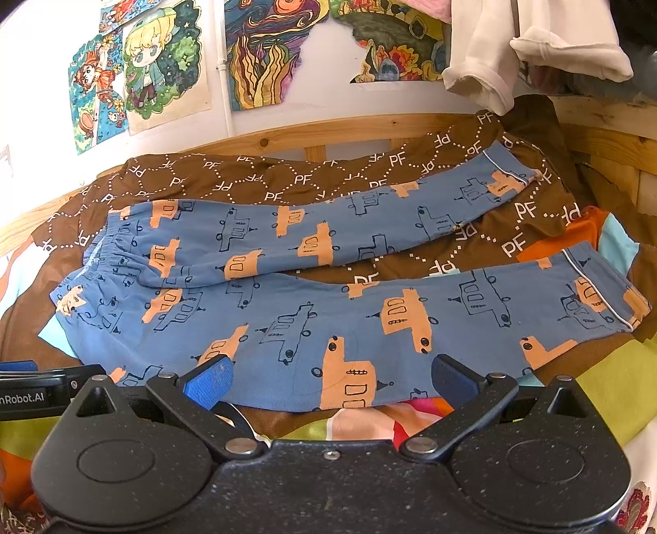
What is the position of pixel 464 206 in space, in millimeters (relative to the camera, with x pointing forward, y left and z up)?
(383, -179, 105)

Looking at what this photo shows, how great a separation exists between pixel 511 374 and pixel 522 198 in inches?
10.45

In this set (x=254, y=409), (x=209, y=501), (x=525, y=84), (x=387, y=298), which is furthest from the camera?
(x=525, y=84)

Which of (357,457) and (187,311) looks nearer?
(357,457)

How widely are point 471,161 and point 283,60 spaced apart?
1.640ft

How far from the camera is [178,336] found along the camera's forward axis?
1.018ft

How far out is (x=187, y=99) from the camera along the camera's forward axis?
62.2 cm

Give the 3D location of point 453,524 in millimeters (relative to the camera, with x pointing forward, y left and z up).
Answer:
(34, -19, -38)

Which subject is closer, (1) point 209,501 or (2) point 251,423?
(1) point 209,501

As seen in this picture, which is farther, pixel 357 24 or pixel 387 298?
pixel 357 24

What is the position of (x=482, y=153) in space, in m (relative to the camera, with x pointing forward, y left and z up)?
(0.434, -0.248, 0.217)

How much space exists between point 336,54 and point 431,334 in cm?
68.0

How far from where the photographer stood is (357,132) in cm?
61.4

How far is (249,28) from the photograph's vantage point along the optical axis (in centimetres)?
53.8

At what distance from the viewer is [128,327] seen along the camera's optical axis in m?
0.313

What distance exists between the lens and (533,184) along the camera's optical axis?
0.343 metres

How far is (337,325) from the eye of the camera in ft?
0.915

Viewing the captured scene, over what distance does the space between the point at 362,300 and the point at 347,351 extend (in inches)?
3.05

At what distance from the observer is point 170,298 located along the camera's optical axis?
36.4 centimetres

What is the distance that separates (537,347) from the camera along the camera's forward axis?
19.6cm

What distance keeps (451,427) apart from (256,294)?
0.329 meters

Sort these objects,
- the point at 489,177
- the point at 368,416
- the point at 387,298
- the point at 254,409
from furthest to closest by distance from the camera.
the point at 489,177 → the point at 387,298 → the point at 254,409 → the point at 368,416

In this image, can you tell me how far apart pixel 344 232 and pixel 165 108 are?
65.1cm
